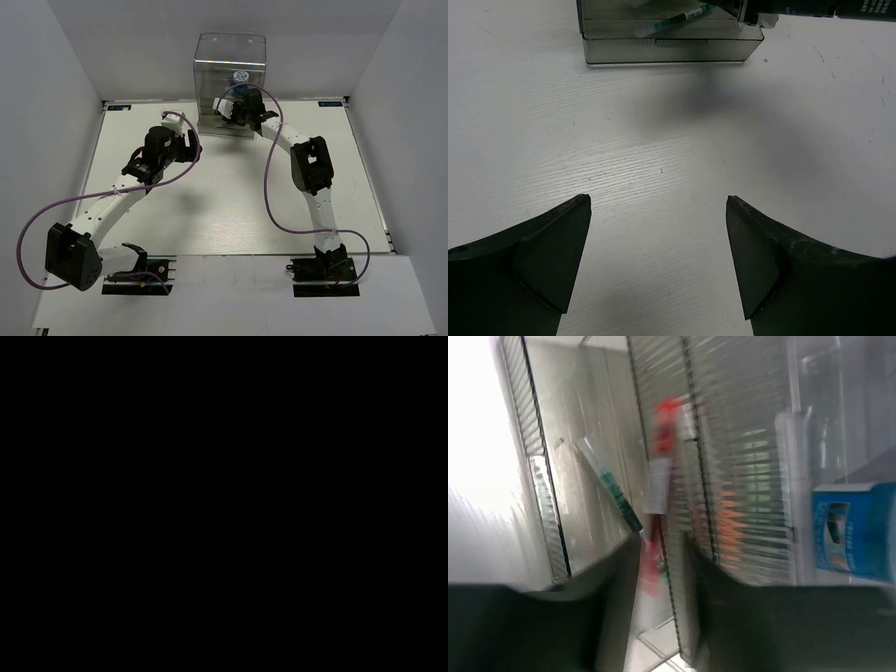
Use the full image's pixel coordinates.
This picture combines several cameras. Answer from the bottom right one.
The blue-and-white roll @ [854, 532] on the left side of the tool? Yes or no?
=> no
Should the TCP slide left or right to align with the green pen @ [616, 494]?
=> left
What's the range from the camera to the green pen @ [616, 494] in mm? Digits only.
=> 213
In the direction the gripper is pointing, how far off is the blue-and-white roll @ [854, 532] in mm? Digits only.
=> 13
